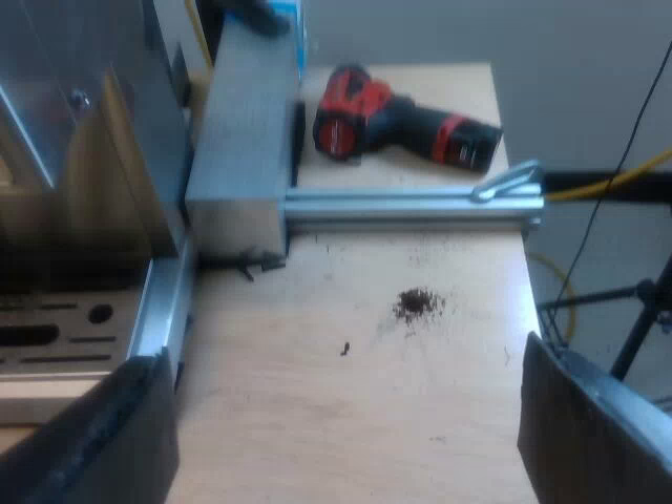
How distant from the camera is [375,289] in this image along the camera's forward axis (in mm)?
575

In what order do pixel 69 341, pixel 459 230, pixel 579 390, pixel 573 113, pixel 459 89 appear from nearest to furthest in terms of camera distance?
pixel 579 390
pixel 69 341
pixel 459 230
pixel 459 89
pixel 573 113

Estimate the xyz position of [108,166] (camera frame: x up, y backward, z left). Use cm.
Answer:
(7.0, -46.6, 17.1)

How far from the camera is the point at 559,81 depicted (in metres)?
1.518

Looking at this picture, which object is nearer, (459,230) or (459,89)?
(459,230)

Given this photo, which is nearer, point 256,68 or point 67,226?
point 67,226

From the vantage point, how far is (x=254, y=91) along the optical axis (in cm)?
64.1

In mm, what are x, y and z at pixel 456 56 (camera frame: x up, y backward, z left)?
(480, -1493, -257)

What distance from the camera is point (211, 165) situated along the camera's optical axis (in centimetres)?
57.0

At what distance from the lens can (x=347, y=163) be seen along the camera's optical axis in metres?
0.685

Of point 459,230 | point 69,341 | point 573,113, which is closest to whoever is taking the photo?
point 69,341

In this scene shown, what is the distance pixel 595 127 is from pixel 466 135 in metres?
1.108

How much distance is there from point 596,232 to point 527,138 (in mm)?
328

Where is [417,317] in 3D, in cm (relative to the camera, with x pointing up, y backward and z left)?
(-4.7, -55.4, -6.2)

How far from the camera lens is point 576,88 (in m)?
1.528

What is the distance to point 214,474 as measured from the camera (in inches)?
18.56

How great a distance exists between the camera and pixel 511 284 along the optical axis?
0.574 meters

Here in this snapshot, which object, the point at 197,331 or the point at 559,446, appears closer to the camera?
the point at 559,446

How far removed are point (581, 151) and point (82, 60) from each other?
1519 mm

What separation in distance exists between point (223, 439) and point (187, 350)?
8.9 cm

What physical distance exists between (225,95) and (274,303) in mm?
222

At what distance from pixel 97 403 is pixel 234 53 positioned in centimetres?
65.2

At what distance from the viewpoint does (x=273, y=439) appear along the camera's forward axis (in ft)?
1.597
